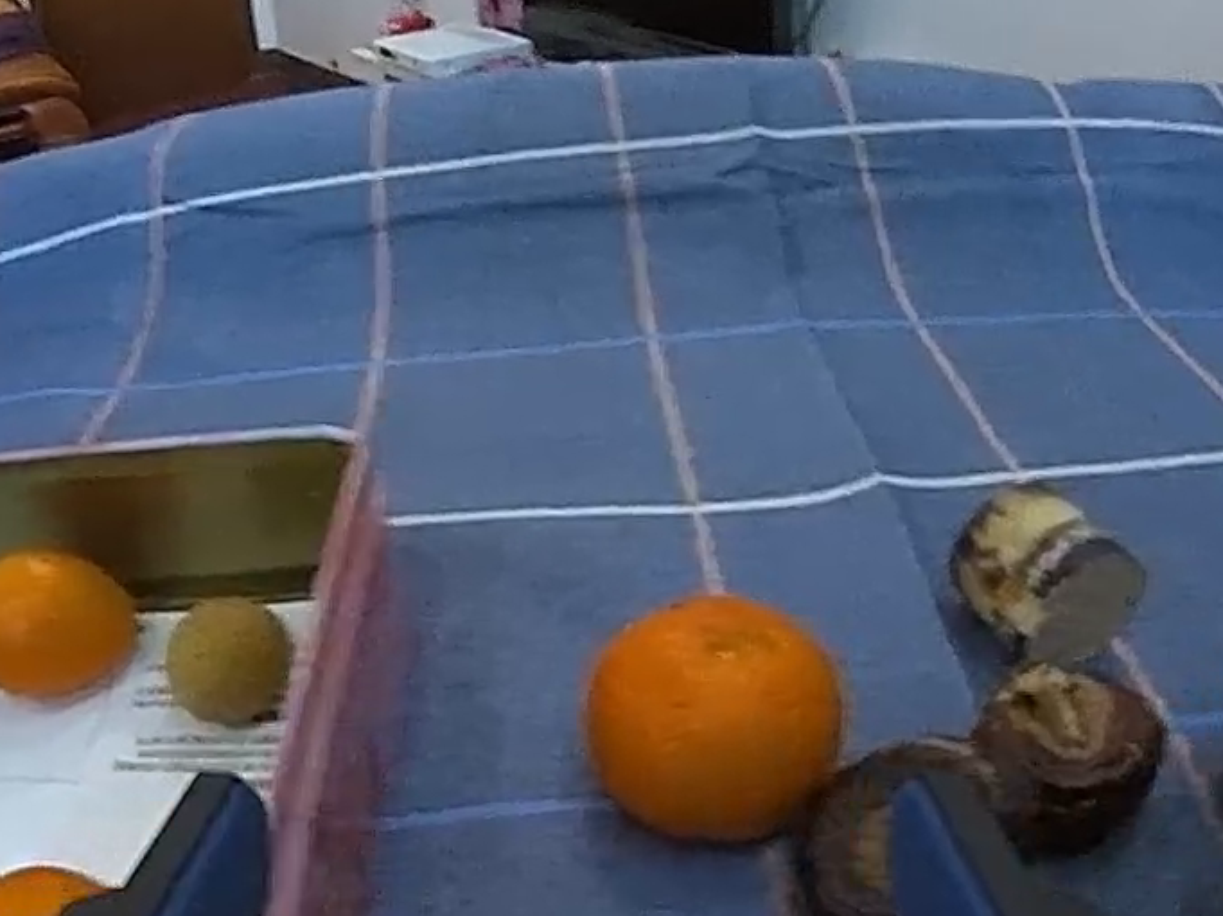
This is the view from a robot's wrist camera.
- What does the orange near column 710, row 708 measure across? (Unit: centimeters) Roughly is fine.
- 4 centimeters
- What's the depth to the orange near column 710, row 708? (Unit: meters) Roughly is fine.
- 0.18 meters
